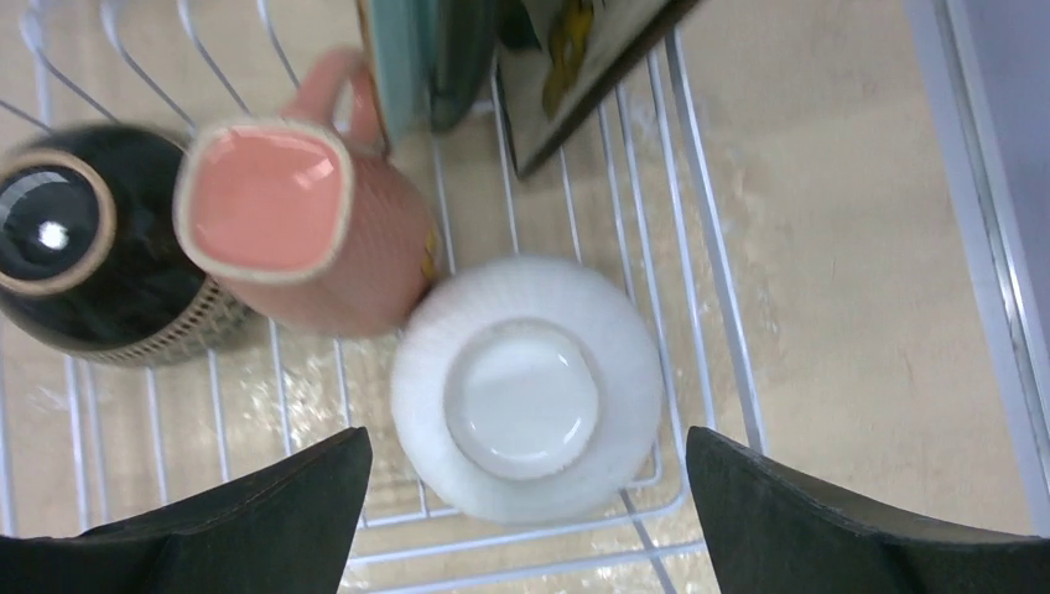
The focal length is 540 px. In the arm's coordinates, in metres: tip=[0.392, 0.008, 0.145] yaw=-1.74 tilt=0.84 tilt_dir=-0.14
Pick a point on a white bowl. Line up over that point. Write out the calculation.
White bowl: at (526, 384)
Where the gripper would land: (531, 419)
Error right in the picture ~ -0.002 m
Error up in the picture ~ 0.013 m
Picture right, in the arm's axes = (cos(yaw), sin(yaw)) = (cos(-1.74), sin(-1.74)) = (-0.168, -0.986)
Picture up, in the arm's axes = (-sin(yaw), cos(yaw)) = (0.986, -0.168)
Move = error right * picture right + error up * picture up = -0.002 * (-0.168, -0.986) + 0.013 * (0.986, -0.168) = (0.013, 0.000) m
New position = tip + move = (0.392, 0.008) + (0.013, 0.000) = (0.405, 0.008) m
Length of the move = sqrt(0.013**2 + 0.000**2) = 0.013 m
Lined up already (within 0.02 m)? 0.013 < 0.02, so yes
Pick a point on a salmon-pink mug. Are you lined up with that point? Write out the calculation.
Salmon-pink mug: at (303, 222)
Where the gripper would land: (531, 419)
Error right in the picture ~ -0.064 m
Error up in the picture ~ 0.061 m
Picture right, in the arm's axes = (cos(yaw), sin(yaw)) = (cos(-1.74), sin(-1.74)) = (-0.168, -0.986)
Picture up, in the arm's axes = (-sin(yaw), cos(yaw)) = (0.986, -0.168)
Move = error right * picture right + error up * picture up = -0.064 * (-0.168, -0.986) + 0.061 * (0.986, -0.168) = (0.071, 0.053) m
New position = tip + move = (0.392, 0.008) + (0.071, 0.053) = (0.463, 0.061) m
Length of the move = sqrt(0.071**2 + 0.053**2) = 0.089 m
Lined up (within 0.02 m)? 0.089 >= 0.02, so no
